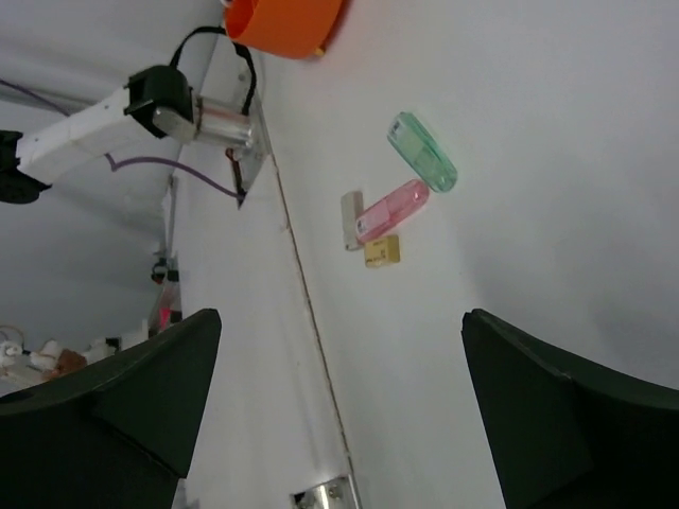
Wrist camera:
In a Cartesian frame with y pointing up over the image, would subtracting the y of the yellow eraser from the y of the mint-green marker near (408, 137) give a positive or negative number?
=> Positive
If the image were displayed upside down on a monitor, which of the yellow eraser or the mint-green marker near (408, 137) would a viewer see further down the screen?
=> The mint-green marker
